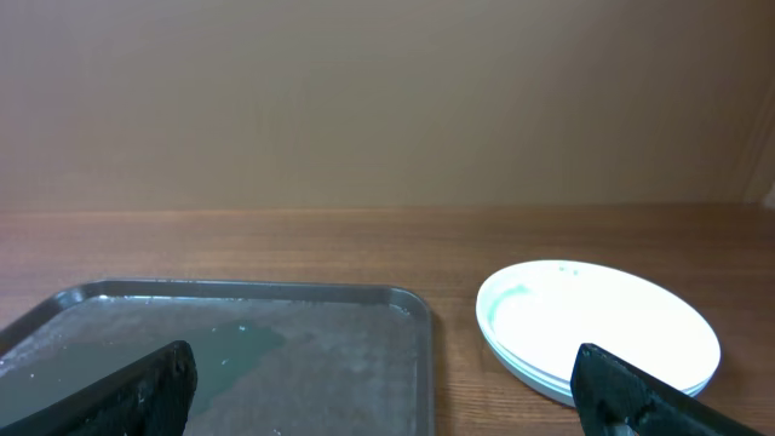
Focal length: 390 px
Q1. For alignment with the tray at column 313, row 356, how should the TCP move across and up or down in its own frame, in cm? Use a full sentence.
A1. To line the gripper up with the tray at column 313, row 356 in its own frame, it should move 6.4 centimeters to the left and 18.4 centimeters down.

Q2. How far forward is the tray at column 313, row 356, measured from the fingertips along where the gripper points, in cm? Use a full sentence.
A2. The forward distance from the fingertips along the approach axis to the tray at column 313, row 356 is 19.0 centimeters.

